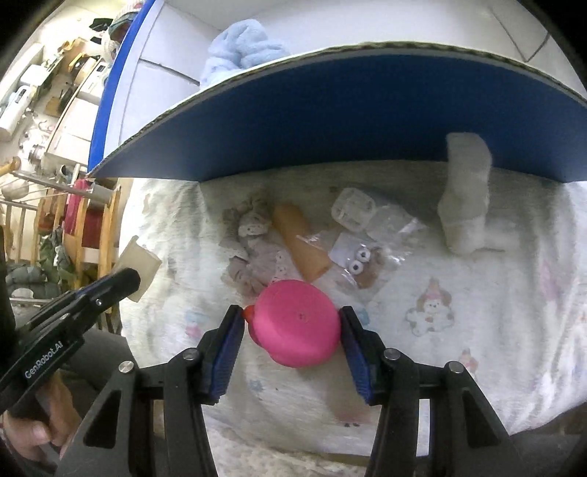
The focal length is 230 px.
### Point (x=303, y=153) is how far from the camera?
11.8 cm

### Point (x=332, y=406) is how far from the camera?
11.8 cm

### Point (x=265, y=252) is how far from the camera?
15.2 cm

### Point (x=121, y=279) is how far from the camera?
12.6 cm

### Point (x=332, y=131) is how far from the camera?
8.1 cm

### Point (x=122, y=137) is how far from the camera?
11.5 cm

